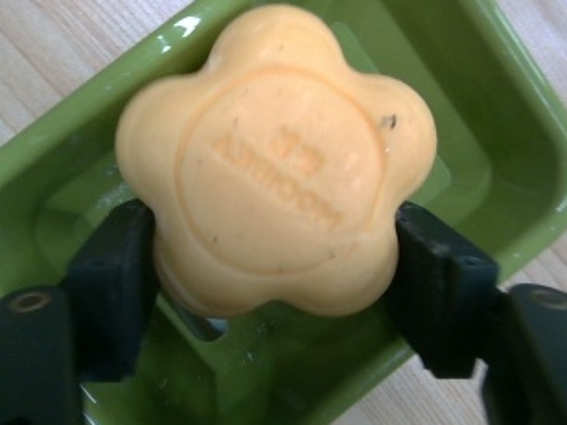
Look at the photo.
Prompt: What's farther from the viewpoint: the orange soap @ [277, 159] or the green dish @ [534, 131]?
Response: green dish

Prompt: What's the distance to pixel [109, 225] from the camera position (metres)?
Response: 0.073

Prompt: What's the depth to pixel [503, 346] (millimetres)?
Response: 68

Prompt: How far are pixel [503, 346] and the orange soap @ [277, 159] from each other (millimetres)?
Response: 48

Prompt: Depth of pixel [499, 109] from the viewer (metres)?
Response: 0.099

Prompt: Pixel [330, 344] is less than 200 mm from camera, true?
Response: yes

